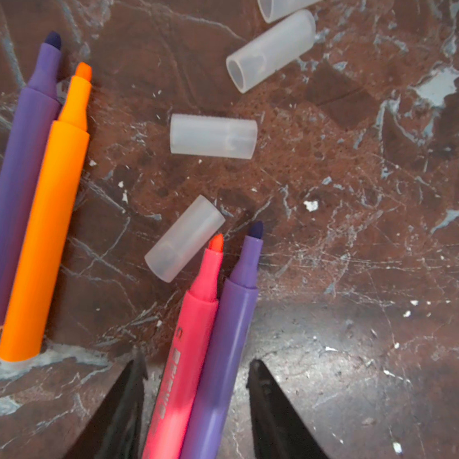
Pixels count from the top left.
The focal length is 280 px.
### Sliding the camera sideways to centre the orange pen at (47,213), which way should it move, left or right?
Left

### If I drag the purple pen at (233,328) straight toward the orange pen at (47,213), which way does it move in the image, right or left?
Left

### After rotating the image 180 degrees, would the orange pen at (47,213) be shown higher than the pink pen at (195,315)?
No

